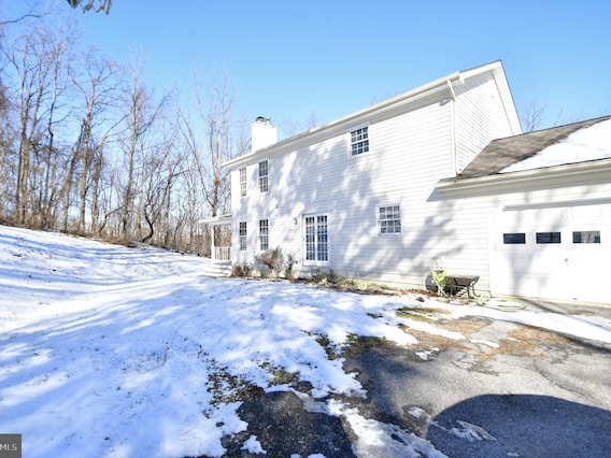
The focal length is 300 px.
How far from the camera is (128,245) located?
63.4 ft

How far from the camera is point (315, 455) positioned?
230 centimetres

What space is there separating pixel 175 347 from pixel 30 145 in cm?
2287

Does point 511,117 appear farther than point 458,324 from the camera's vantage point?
Yes

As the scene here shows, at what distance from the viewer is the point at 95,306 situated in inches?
288

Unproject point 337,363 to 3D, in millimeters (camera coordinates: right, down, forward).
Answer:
(404, 1757, 3933)

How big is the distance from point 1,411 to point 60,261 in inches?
457

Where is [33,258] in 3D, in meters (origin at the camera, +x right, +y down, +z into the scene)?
(-10.45, 1.13, 11.03)

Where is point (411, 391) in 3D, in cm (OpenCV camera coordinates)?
(112, 174, 327)

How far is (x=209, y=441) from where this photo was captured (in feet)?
7.99

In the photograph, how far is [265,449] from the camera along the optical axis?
237cm

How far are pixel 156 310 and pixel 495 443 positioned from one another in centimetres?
627

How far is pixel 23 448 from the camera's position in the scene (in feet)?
7.60

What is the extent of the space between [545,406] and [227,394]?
3.17m

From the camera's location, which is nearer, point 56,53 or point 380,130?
point 380,130

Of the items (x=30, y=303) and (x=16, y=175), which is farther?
(x=16, y=175)

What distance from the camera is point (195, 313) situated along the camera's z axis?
6.08 meters

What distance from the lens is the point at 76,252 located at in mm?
13962

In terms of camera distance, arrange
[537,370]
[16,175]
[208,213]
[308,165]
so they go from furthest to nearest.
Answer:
[208,213] > [16,175] > [308,165] > [537,370]

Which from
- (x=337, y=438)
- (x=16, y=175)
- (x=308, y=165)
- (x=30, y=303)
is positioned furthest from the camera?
(x=16, y=175)

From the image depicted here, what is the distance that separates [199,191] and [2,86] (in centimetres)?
1558

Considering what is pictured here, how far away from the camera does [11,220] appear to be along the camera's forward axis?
1616 centimetres

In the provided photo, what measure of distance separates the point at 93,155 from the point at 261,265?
56.9 feet
